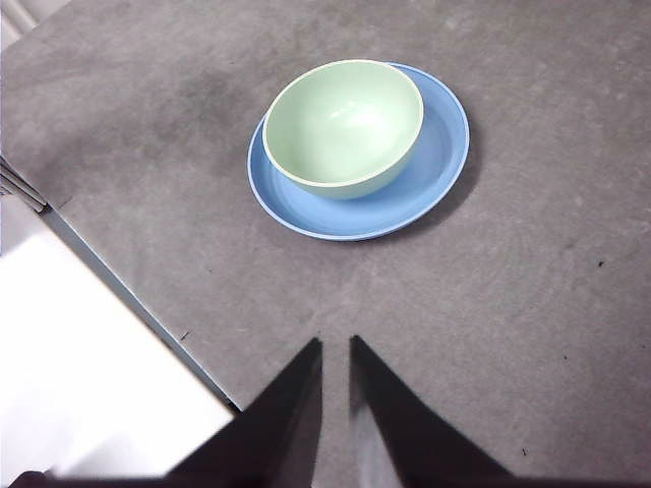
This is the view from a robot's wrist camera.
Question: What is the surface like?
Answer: It is a plain, greyish-brown surface with a few small dark specks.

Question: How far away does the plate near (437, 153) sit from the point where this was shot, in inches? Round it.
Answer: 16 in

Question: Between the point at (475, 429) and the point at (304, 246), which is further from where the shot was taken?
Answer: The point at (304, 246)

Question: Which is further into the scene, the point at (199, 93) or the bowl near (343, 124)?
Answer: The point at (199, 93)

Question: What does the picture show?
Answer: A pale green bowl sits on a blue plate, with dark gripper fingers at the bottom edge and a white object at the left.

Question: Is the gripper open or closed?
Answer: Slightly open

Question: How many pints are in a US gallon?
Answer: Eight pints

